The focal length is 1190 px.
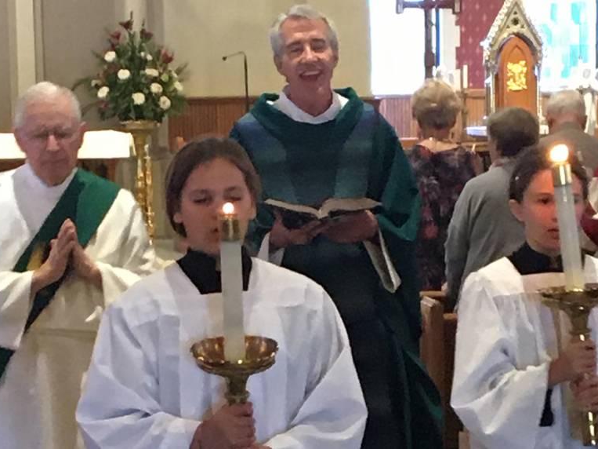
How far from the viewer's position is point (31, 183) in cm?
351

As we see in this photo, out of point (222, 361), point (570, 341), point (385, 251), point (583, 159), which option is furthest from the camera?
point (583, 159)

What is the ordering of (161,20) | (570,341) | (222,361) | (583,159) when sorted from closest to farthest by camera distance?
1. (222,361)
2. (570,341)
3. (583,159)
4. (161,20)

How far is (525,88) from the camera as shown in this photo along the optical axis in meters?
12.7

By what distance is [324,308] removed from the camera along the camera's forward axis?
2.58 meters

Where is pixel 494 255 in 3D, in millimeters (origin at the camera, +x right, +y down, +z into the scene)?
(741, 118, 4502)

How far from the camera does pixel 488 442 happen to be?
2723 mm

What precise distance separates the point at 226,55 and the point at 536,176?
8105 millimetres

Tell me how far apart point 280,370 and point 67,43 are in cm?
817

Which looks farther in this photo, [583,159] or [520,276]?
[583,159]

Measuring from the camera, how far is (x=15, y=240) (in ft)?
11.4

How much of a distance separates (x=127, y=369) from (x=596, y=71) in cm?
1328

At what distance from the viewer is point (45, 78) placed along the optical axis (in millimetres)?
10282

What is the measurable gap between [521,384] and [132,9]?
813cm

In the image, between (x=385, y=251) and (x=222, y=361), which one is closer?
(x=222, y=361)

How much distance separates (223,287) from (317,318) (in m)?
0.55

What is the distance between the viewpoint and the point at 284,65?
3.36 metres

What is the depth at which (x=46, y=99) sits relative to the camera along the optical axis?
3.35m

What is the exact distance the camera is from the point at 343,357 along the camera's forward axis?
2538 mm

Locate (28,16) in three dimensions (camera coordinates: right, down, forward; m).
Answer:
(-2.28, -1.76, 10.07)

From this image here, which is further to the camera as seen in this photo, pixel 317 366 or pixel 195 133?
pixel 195 133

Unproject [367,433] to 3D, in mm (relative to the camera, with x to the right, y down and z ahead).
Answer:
(190, 582, 3308)

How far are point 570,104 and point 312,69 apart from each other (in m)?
2.23
